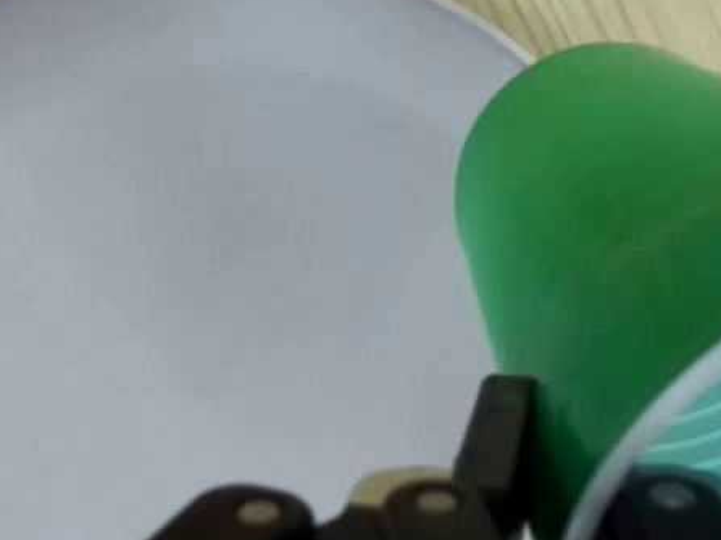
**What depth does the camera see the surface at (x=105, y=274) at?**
0.332 m

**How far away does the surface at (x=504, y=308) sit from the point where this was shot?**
0.185 m

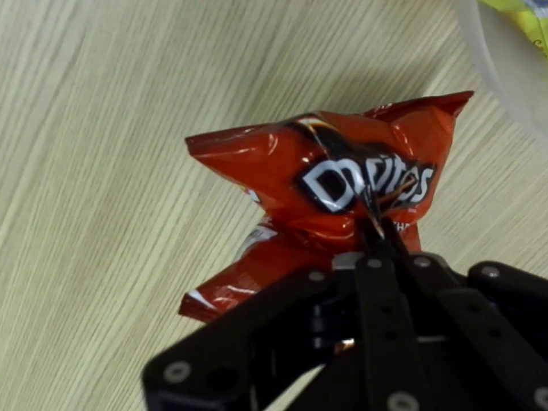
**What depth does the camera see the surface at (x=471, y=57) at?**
0.219 m

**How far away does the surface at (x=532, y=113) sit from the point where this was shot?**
0.187 m

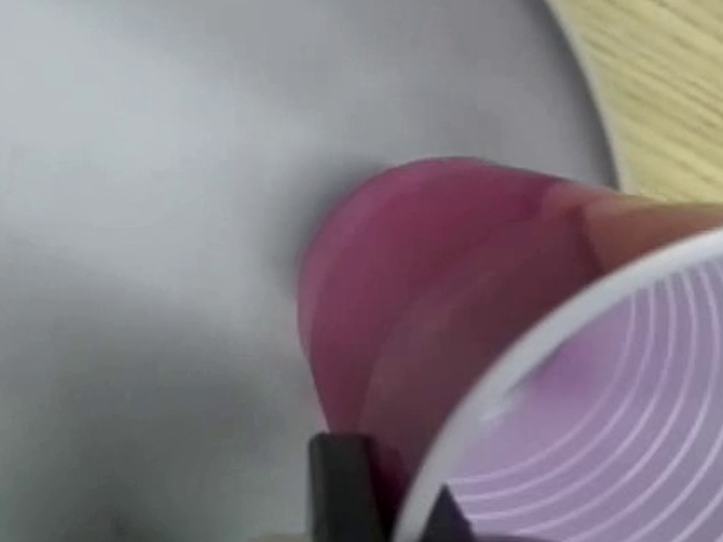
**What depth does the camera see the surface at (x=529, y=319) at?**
0.141 m

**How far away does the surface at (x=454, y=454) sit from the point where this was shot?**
0.143 m

